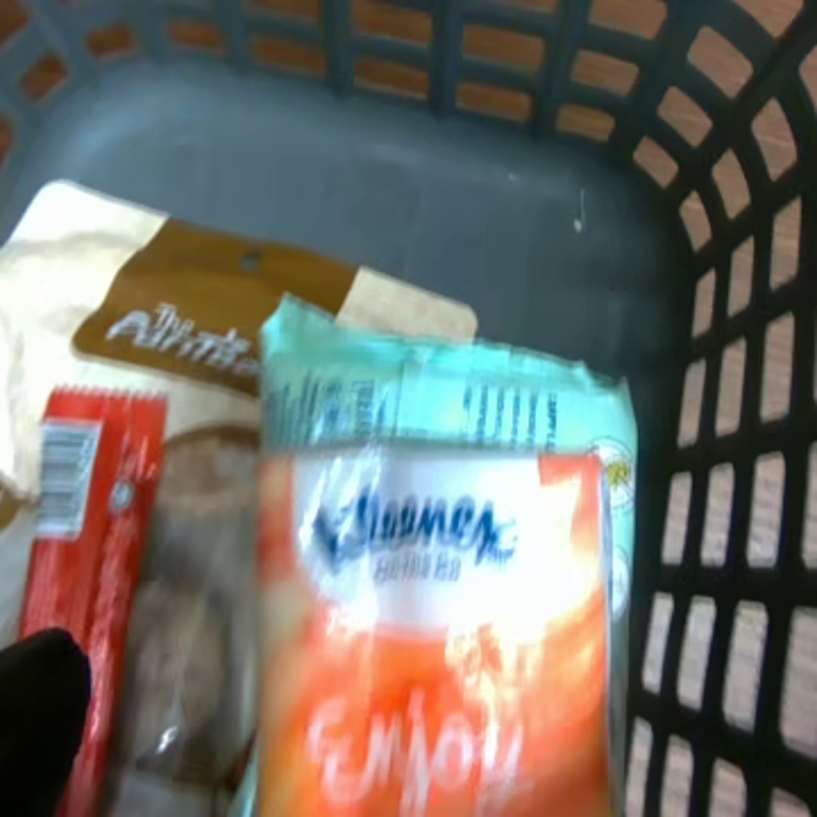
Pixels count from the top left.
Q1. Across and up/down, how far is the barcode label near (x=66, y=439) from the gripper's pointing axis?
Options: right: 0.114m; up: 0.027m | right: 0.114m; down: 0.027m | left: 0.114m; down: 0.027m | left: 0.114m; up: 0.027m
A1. left: 0.114m; down: 0.027m

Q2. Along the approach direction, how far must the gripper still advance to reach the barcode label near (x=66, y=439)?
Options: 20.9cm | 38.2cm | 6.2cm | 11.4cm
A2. 11.4cm

